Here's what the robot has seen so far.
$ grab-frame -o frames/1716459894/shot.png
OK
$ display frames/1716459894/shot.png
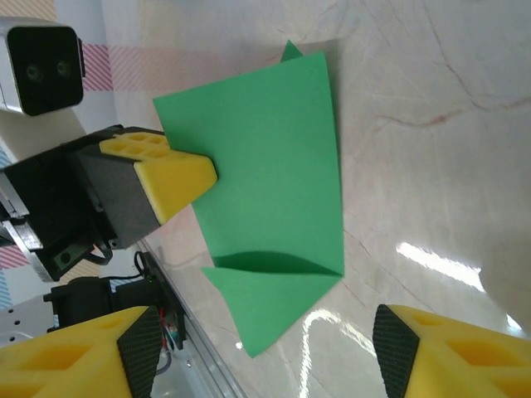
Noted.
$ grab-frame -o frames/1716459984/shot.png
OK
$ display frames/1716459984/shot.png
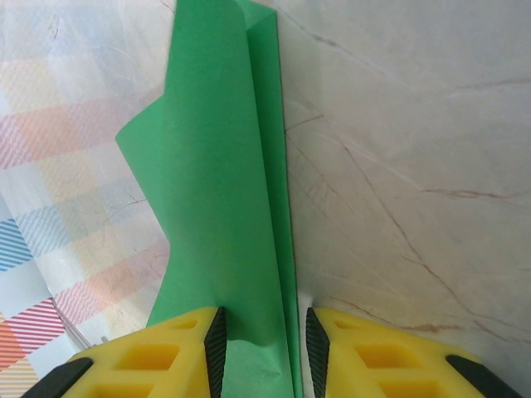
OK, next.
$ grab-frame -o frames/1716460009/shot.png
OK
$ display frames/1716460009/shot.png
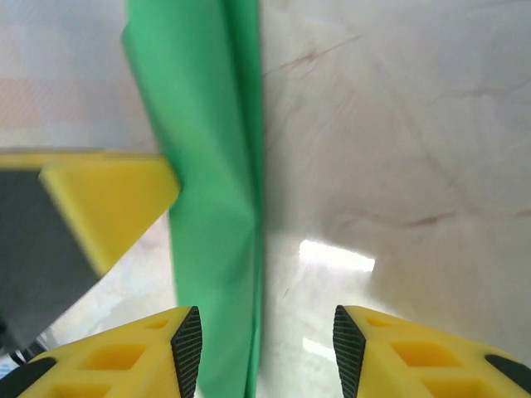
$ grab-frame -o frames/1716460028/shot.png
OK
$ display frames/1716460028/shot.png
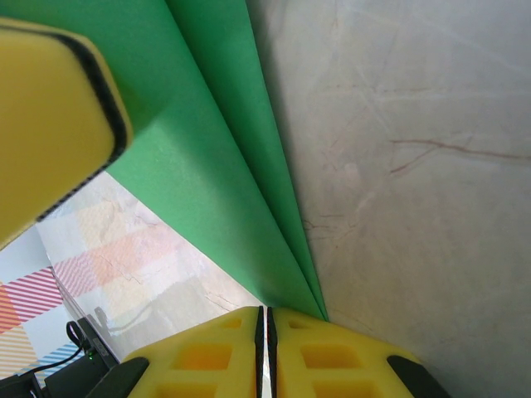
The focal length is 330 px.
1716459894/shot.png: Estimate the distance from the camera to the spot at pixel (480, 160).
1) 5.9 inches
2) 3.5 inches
2)
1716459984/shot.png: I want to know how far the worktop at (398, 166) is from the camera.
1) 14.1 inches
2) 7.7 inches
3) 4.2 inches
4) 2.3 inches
4)
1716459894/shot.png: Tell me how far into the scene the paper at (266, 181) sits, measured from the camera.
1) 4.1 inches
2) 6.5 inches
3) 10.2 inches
2)
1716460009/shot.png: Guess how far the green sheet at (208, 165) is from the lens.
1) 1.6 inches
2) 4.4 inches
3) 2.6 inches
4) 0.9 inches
2)
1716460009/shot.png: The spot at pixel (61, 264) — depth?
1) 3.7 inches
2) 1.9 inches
1)
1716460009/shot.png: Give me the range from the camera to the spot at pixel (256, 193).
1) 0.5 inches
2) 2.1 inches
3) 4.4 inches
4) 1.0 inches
3)
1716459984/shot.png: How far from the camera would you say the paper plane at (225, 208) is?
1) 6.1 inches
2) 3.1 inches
2)
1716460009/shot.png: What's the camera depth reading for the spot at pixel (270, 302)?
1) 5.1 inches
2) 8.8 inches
1)
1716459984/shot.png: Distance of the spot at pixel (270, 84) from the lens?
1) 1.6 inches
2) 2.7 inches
2)
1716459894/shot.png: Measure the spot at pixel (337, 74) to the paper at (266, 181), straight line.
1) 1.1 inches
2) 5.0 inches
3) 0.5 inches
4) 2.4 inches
4)
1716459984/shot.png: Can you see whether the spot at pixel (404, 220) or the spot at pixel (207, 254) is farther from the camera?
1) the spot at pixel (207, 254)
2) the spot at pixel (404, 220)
1)
